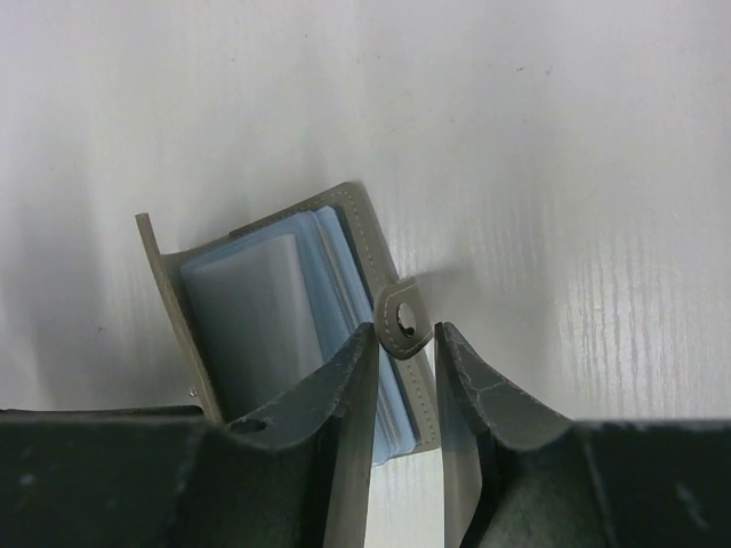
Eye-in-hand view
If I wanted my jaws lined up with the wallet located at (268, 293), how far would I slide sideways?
left by 4.9cm
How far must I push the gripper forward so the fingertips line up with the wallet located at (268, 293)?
about 2.6cm
